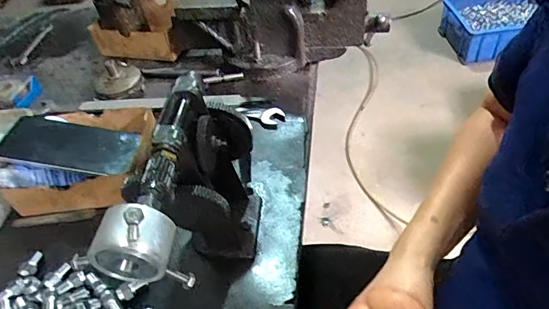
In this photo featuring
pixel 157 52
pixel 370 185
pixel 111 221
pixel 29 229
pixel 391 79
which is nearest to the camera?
pixel 111 221

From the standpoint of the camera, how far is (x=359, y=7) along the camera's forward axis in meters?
0.620

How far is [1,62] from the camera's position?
2.494 feet

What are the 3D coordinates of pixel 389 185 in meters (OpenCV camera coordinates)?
(0.352, 0.095, 1.268)

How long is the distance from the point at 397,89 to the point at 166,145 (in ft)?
4.535

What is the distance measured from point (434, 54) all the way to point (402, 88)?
29.2 centimetres

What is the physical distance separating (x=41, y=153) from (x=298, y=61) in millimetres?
392

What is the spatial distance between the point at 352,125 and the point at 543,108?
1.217 metres

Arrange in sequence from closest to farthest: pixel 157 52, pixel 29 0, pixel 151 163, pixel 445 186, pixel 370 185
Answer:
1. pixel 151 163
2. pixel 445 186
3. pixel 157 52
4. pixel 370 185
5. pixel 29 0

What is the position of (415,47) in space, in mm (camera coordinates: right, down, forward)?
(602, -461, 1771)

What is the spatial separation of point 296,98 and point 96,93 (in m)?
0.310

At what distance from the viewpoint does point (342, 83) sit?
1759 millimetres

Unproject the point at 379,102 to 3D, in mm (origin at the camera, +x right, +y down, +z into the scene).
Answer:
(381, -189, 1507)

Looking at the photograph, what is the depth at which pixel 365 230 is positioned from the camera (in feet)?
3.709

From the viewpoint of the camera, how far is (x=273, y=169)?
522mm

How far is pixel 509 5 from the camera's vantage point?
5.665ft

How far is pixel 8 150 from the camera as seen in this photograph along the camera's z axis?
470 mm

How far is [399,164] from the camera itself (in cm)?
132.1

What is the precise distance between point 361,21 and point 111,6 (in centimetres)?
41.1

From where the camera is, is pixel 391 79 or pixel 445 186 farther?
pixel 391 79

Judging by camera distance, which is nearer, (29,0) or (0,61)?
(0,61)

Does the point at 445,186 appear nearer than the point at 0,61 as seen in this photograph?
Yes

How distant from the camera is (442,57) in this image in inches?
66.06
